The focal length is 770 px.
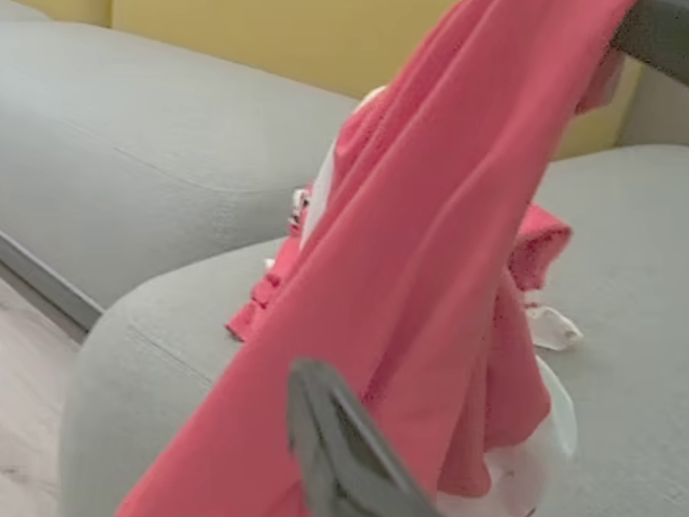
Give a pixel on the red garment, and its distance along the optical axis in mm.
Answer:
(412, 268), 221 mm

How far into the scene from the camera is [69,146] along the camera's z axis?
41.25 inches

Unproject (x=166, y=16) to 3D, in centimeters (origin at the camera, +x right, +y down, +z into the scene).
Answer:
(-40.9, -56.6, 175.9)

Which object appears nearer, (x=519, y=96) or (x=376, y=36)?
(x=519, y=96)

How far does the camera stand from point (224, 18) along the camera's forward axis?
5.358 feet

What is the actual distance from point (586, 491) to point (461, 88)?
0.32m

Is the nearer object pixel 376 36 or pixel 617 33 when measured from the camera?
pixel 617 33

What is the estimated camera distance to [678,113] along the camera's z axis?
4.587 feet

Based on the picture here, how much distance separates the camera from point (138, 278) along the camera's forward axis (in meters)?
0.94

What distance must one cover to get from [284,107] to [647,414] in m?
0.77

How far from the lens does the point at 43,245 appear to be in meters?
1.10

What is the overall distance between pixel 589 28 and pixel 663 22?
0.02 m

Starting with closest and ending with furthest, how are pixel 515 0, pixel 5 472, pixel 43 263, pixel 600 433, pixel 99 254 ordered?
pixel 515 0 < pixel 600 433 < pixel 5 472 < pixel 99 254 < pixel 43 263

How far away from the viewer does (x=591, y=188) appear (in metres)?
0.98

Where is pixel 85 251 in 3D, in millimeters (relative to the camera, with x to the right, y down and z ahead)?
(-358, -13, 1027)

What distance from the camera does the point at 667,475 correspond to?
47.6 cm

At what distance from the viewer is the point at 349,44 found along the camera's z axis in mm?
1438

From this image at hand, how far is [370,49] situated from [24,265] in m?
0.71
